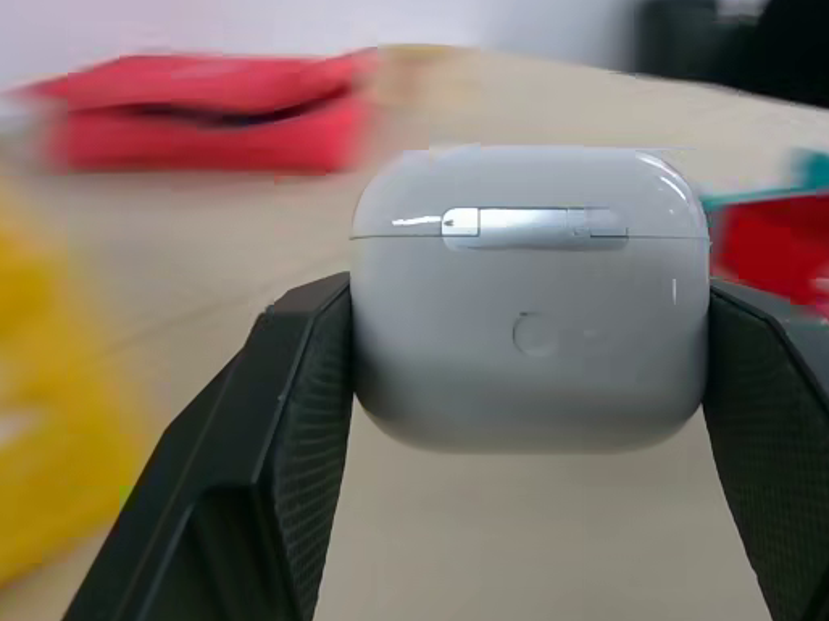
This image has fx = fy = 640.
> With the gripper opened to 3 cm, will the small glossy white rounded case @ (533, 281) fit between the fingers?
no
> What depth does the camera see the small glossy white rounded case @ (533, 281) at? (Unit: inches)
Close to 3.4 in.
